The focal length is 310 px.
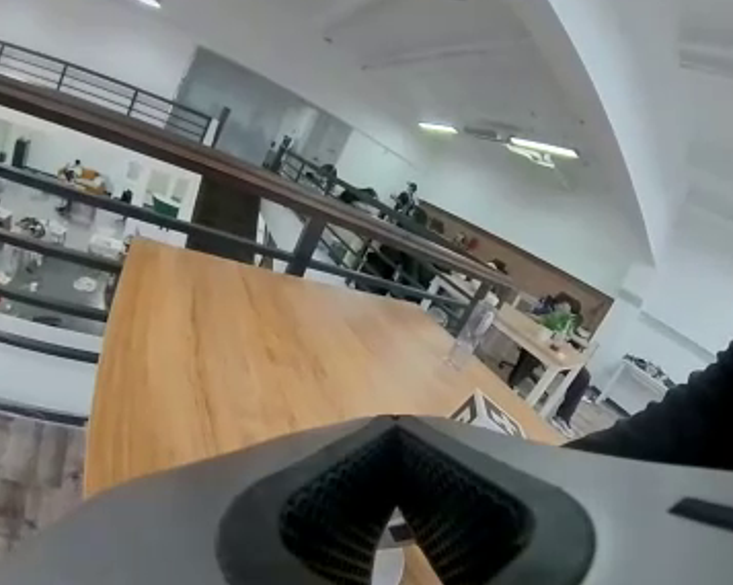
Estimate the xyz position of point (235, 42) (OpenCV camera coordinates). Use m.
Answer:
(-2.286, -4.087, 4.085)

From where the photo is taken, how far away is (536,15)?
2.949ft

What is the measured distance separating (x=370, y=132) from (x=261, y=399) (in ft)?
21.170

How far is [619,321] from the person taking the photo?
145.11 inches

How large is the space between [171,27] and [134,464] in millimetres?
6184

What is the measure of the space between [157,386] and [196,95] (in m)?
6.010

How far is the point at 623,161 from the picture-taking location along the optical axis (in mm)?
1596

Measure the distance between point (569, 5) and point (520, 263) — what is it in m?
4.645

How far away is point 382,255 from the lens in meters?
2.858

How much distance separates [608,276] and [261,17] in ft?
22.906

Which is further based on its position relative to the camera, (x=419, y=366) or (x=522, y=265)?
(x=522, y=265)

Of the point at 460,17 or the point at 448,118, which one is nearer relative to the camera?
the point at 460,17

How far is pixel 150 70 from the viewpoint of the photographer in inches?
149.37

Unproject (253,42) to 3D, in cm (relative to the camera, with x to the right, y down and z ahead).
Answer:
(-200.2, -415.2, 419.2)

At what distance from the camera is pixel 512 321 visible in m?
1.962

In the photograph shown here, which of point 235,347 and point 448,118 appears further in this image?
point 448,118

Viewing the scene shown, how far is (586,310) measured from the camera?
4.134 meters

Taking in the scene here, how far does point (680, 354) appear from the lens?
300.5 cm

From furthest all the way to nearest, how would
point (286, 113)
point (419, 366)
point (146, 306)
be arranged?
point (286, 113), point (419, 366), point (146, 306)

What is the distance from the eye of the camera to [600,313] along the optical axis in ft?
13.032

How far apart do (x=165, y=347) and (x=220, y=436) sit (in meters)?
0.170

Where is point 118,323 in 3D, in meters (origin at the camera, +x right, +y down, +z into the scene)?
(-0.378, 0.052, 0.414)

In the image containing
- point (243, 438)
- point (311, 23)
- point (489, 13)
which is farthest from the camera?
point (311, 23)
